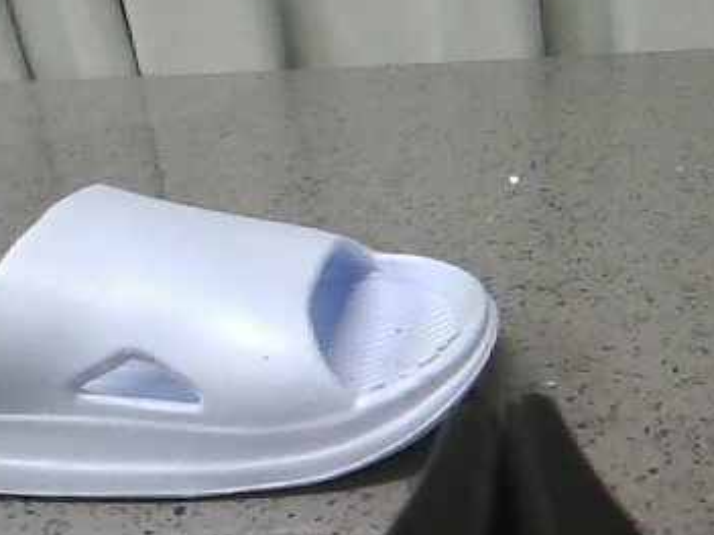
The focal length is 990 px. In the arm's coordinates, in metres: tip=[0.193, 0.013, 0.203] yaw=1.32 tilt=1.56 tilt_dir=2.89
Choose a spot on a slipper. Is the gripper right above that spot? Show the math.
Slipper: at (153, 346)
Going straight down, the gripper lands: below the picture
Gap right in the picture ≈ -0.091 m
Gap up in the picture ≈ 0.120 m
Picture right, in the arm's axes = (cos(yaw), sin(yaw)) = (cos(1.32), sin(1.32)) = (0.248, 0.969)
Picture up, in the arm's axes = (-sin(yaw), cos(yaw)) = (-0.969, 0.248)
Move = gap right · picture right + gap up · picture up = -0.091 · (0.248, 0.969) + 0.120 · (-0.969, 0.248) = (-0.139, -0.058) m
New position = tip + move = (0.193, 0.013) + (-0.139, -0.058) = (0.054, -0.045) m
Distance to move = √((-0.139)² + (-0.058)²) = 0.151 m
Lined up (within 0.02 m)? 0.151 ≥ 0.02, so no
